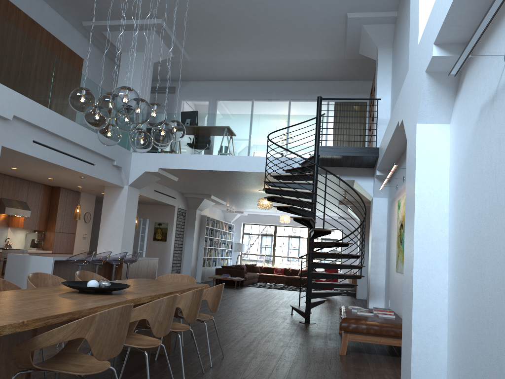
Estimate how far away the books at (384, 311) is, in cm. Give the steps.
Edges: (372, 310), (394, 312)
Physical size ~ 31.9 cm
Size in pixels = sqrt((394 - 372)**2 + (312 - 310)**2) = 22 px
Focal length ~ 440 px
Depth = focal length * physical size / size in pixels = 440 * 31.9 / 22 = 638.0 cm
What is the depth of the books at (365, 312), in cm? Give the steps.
Edges: (356, 312), (373, 313)
Physical size ~ 24.4 cm
Size in pixels = sqrt((373 - 356)**2 + (313 - 312)**2) = 17 px
Depth = focal length * physical size / size in pixels = 440 * 24.4 / 17 = 631.5 cm
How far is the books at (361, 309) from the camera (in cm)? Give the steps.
Edges: (351, 309), (368, 309)
Physical size ~ 26.0 cm
Size in pixels = 368 - 351 = 17 px
Depth = focal length * physical size / size in pixels = 440 * 26.0 / 17 = 672.9 cm
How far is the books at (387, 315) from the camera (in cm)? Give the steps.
Edges: (377, 315), (394, 315)
Physical size ~ 25.2 cm
Size in pixels = 394 - 377 = 17 px
Depth = focal length * physical size / size in pixels = 440 * 25.2 / 17 = 652.2 cm
